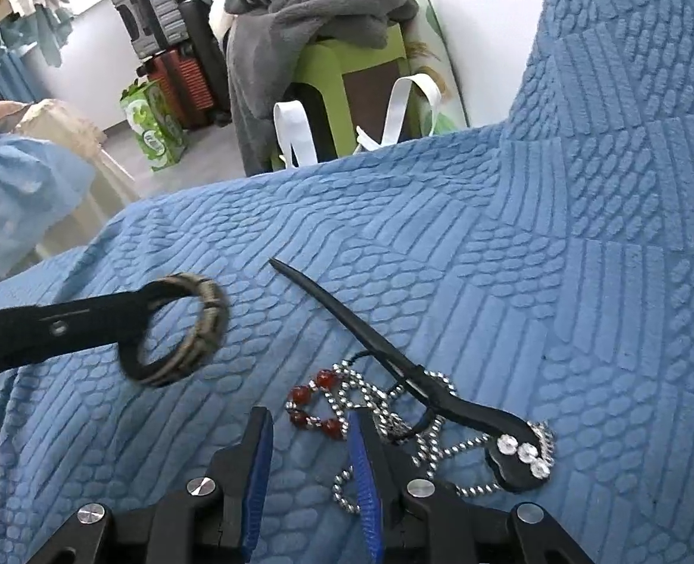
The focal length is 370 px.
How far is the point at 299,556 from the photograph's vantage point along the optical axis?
0.106 m

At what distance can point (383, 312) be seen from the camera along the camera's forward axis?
17.7cm

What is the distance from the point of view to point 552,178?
0.195 meters

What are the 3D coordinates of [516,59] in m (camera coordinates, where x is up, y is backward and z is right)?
(0.303, -0.386, 0.233)

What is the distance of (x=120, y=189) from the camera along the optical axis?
778mm

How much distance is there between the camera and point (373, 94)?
0.605 meters

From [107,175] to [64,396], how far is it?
0.778 m

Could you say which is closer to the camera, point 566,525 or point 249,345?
point 566,525

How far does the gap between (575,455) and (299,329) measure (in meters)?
0.141

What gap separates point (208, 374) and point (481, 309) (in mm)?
138

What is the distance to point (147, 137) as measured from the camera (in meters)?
1.181

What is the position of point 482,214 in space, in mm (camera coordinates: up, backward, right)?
(44, -220, 87)

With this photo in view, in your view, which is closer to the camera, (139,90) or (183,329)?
(183,329)

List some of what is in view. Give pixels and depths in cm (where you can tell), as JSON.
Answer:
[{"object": "green patterned bag", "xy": [153, 128], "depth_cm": 116.2}, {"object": "blanket", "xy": [576, 314], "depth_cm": 16.1}, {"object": "silver ball-chain necklace", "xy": [404, 432]}, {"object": "red bead bracelet", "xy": [317, 402]}]

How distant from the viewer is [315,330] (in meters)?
0.173

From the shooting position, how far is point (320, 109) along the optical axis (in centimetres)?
60.5

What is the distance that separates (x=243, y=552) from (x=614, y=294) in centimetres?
18.7

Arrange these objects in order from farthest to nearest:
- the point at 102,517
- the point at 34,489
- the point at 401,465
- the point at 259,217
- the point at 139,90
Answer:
the point at 139,90 > the point at 259,217 > the point at 34,489 > the point at 401,465 > the point at 102,517
